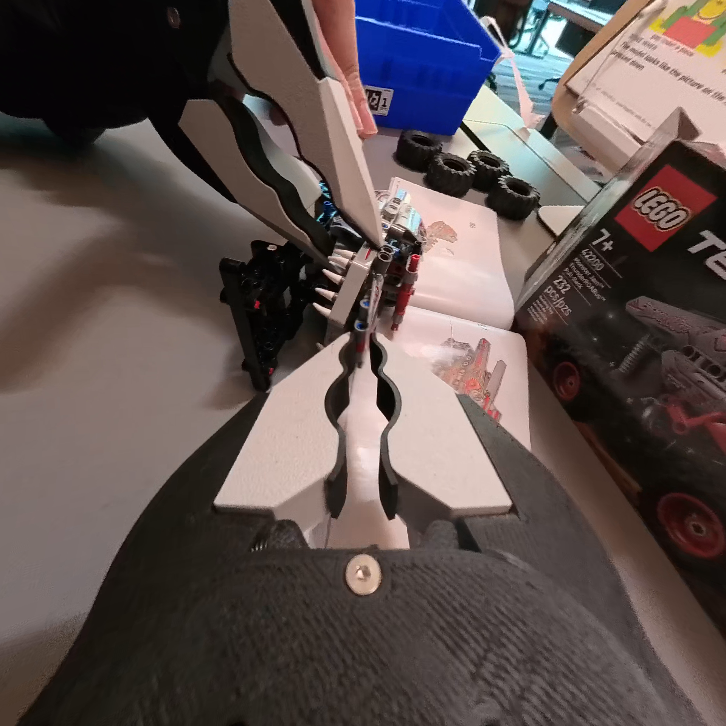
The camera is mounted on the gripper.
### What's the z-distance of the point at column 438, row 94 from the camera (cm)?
Roughly 40.5 cm.

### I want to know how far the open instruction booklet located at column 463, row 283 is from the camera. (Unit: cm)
Roughly 27.2 cm.

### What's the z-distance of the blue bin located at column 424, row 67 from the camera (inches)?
Roughly 14.7 in.

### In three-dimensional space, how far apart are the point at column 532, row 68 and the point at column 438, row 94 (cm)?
Roughly 524.6 cm.

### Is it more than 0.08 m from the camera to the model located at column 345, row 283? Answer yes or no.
Yes.

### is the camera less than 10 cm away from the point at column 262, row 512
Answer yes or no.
Yes.

